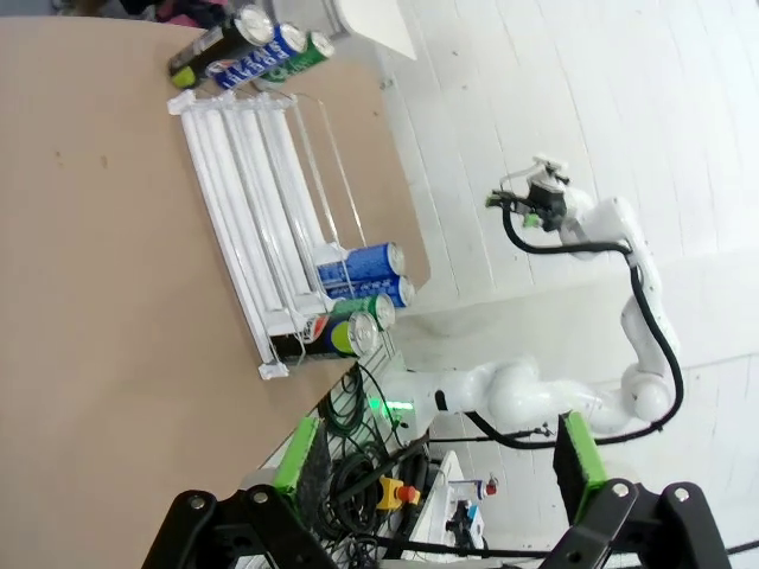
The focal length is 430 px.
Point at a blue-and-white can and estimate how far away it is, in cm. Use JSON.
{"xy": [377, 261], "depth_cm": 61.3}
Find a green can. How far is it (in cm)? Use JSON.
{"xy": [320, 48], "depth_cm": 54.3}
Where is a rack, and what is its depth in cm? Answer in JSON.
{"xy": [254, 189], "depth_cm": 56.7}
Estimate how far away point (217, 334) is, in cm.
49.2
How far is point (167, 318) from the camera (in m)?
0.43
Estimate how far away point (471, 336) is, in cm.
210.0
